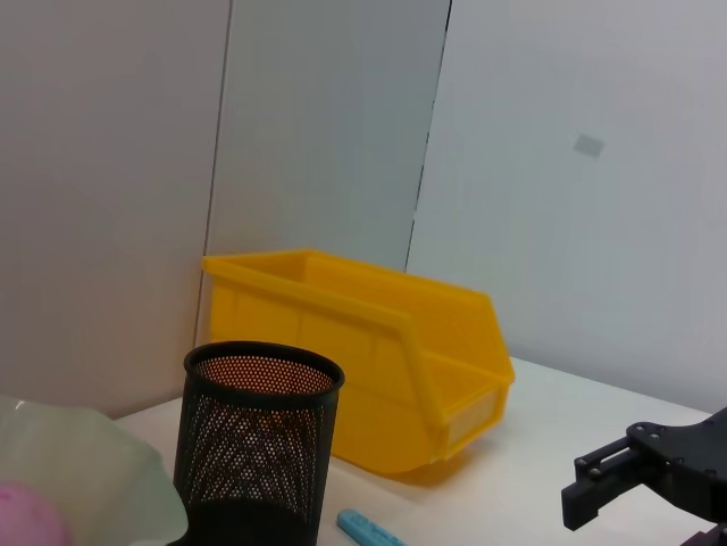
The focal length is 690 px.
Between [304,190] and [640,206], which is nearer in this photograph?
[304,190]

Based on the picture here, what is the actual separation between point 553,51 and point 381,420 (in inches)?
21.19

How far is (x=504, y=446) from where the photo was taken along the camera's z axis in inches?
22.58

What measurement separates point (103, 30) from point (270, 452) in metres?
0.290

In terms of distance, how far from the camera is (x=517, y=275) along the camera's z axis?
860 millimetres

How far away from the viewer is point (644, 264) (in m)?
0.791

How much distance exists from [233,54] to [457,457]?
0.360m

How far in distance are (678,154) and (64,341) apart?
2.127 feet

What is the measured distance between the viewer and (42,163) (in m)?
0.425

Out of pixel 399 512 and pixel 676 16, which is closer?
pixel 399 512

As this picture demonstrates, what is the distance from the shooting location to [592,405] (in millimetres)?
710

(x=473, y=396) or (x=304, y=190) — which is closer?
(x=473, y=396)

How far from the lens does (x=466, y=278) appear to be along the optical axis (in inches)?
35.05

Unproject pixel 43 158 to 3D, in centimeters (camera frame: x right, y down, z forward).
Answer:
(-19.0, -7.2, 42.6)

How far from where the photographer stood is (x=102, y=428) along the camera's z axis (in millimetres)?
374

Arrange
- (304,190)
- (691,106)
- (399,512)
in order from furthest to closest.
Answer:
(691,106) > (304,190) > (399,512)

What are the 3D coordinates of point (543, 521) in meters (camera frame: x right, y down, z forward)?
(0.123, 0.162, 0.459)

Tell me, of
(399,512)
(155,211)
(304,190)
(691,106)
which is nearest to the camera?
(399,512)

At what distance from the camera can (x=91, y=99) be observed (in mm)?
445

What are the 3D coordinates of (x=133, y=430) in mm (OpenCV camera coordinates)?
(-160, 111, 501)

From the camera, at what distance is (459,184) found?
0.880 m

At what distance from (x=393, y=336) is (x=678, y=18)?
53.9 cm

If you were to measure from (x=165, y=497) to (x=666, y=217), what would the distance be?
0.651 metres
